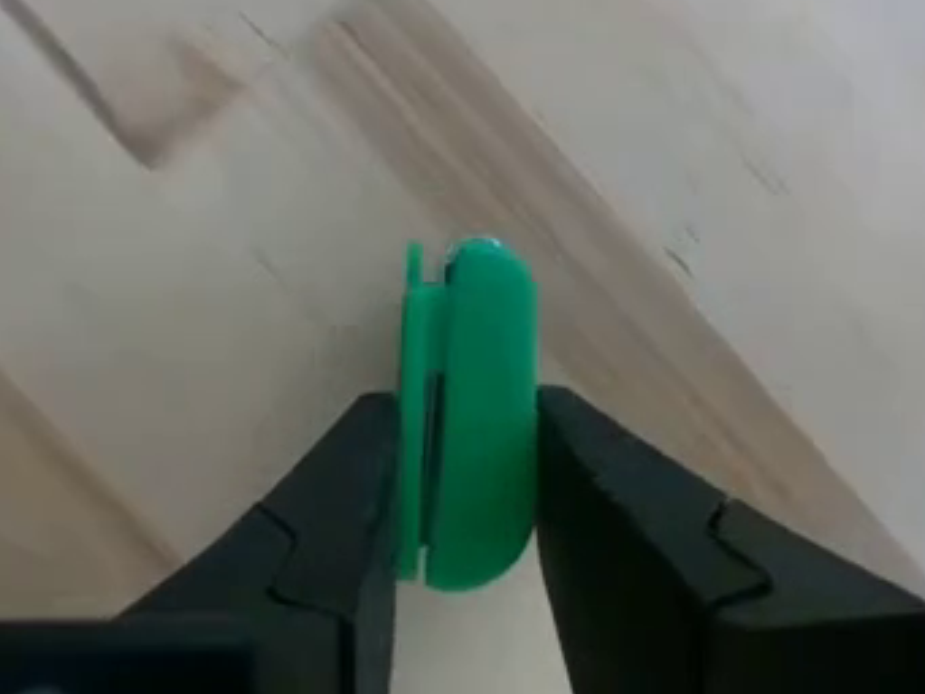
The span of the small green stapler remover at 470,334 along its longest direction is 4.0 cm.
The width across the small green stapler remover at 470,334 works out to 1.6 cm.
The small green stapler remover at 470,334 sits 10.1 cm from the camera.
